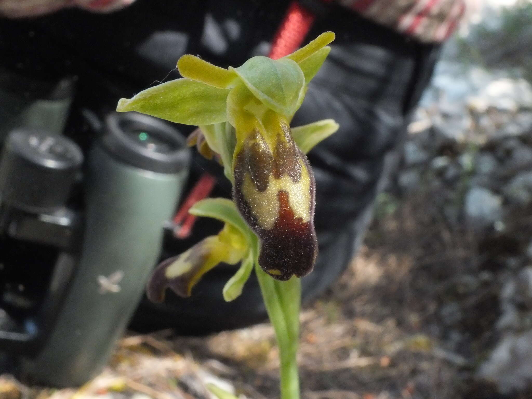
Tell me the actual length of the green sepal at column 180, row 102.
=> It's 1.1 cm long.
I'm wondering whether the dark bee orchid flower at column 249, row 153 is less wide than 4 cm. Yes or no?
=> Yes.
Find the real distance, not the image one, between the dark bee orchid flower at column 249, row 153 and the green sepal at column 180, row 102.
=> Approximately 0.9 cm.
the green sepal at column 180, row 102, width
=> Around 0.5 cm, I'd say.
